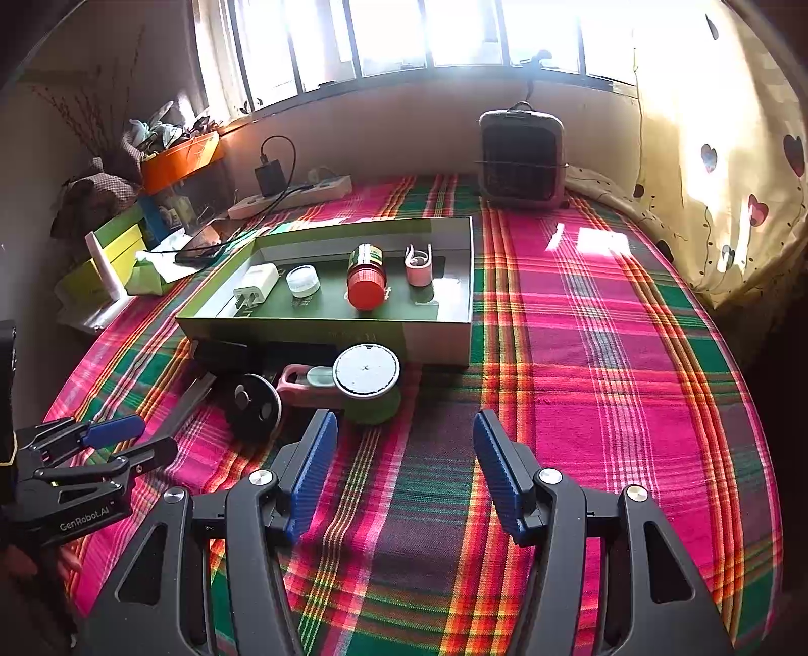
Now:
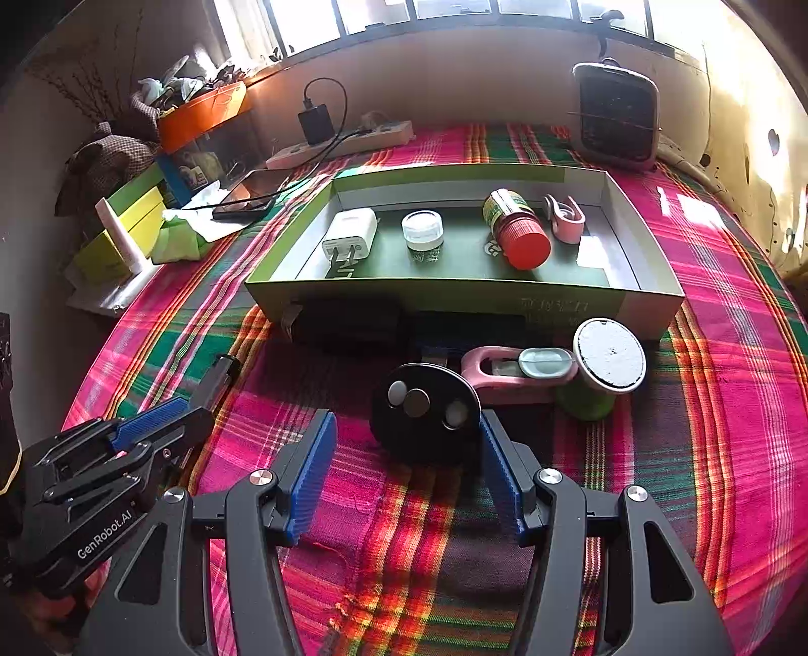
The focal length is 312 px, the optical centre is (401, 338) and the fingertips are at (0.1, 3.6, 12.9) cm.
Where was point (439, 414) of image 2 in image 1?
[258, 410]
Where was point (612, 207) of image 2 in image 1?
[472, 250]
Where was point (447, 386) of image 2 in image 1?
[263, 390]
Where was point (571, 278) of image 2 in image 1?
[405, 314]
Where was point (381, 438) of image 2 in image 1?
[227, 421]
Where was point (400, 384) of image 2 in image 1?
[240, 387]
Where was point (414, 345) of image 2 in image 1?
[274, 365]
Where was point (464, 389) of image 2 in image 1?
[270, 392]
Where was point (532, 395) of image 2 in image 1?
[325, 401]
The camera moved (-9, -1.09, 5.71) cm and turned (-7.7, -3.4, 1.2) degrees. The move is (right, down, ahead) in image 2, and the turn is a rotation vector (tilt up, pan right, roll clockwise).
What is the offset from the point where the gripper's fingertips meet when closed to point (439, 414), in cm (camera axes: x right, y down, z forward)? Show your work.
Same point in image 1: (258, 410)
Lens distortion: too large to triangulate
Depth by eye: about 11.5 cm
Right of the camera = (x - centre x) * depth / focal length = (439 - 401) * 11.5 / 312 = 1.4 cm
Down from the camera = (y - centre y) * depth / focal length = (414 - 338) * 11.5 / 312 = 2.8 cm
From the fingertips = (right, down, depth) - fingertips = (1.4, 2.8, 11.5) - (0.1, 3.6, 12.9) = (1.3, -0.8, -1.4) cm
Would the fingertips close on that exact spot? maybe
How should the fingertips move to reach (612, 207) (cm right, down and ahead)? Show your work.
Same point in image 1: (472, 250)
Lens distortion: too large to triangulate
Depth by eye: about 18.4 cm
Right of the camera: about 16.3 cm
Down from the camera: about -10.2 cm
From the fingertips = (right, down, depth) - fingertips = (16.3, -10.2, 18.4) - (0.1, 3.6, 12.9) = (16.2, -13.8, 5.5) cm
Would the fingertips close on that exact spot? no
